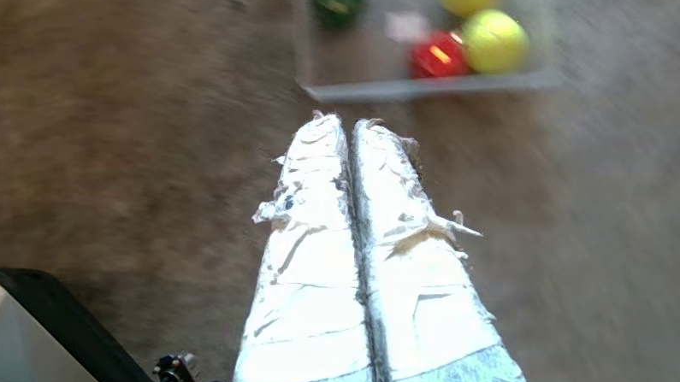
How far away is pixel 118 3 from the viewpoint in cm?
62.5

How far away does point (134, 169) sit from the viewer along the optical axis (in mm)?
612

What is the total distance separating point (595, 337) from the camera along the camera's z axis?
0.643 meters

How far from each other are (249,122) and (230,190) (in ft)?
0.265

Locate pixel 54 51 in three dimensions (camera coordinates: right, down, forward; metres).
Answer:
(-0.338, -0.164, 0.616)

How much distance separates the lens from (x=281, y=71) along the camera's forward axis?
24.93 inches

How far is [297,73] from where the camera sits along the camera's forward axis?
63.5 centimetres

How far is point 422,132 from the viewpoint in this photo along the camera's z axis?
64.1 centimetres

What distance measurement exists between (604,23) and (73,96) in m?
0.635

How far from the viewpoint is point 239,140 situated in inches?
24.54

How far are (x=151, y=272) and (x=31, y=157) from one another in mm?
194

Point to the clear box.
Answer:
(316,63)

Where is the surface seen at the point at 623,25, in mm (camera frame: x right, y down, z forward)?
(337, -199, 674)

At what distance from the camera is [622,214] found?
655 mm

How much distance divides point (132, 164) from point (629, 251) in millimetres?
577
